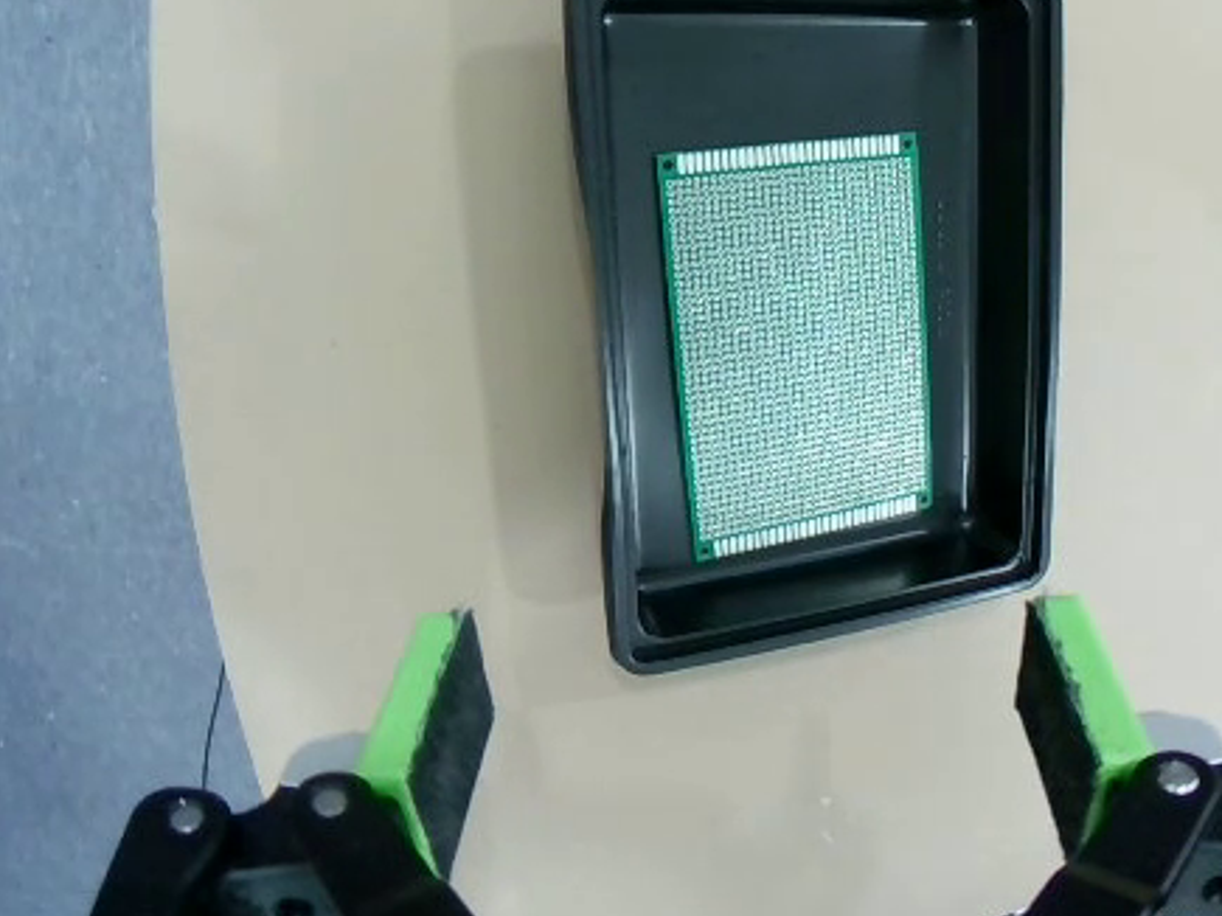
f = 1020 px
(1) How long is the thin green circuit board physically (centimeters)?
Solution: around 11.9 centimeters
(2) What is the Euclidean distance between the shallow black plastic tray near (700, 46) and the thin green circuit board near (793, 240) (centimeters)?
Solution: around 6.1 centimeters
